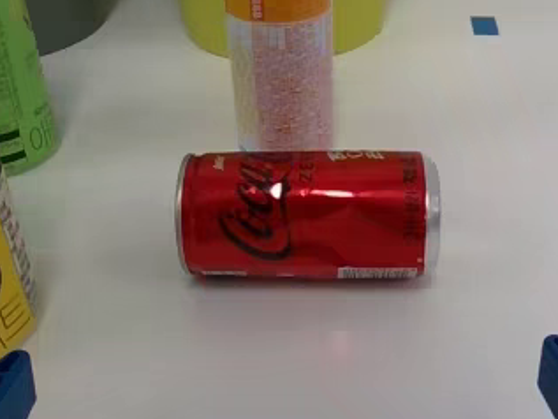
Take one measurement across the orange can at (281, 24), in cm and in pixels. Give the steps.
Actual span ≈ 4.9 cm
Edge pixels: (228, 26), (332, 23)
Span in the image = sqrt((332 - 228)^2 + (26 - 23)^2) = 104 px
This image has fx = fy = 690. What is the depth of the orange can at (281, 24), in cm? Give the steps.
Depth = focal length * actual span / span in the image = 690 * 4.9 / 104 = 32.5 cm
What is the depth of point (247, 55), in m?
0.330
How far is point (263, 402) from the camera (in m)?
0.248
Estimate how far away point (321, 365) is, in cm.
26.1
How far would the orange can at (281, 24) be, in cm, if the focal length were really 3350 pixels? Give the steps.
Depth = focal length * actual span / span in the image = 3350 * 4.9 / 104 = 157.8 cm
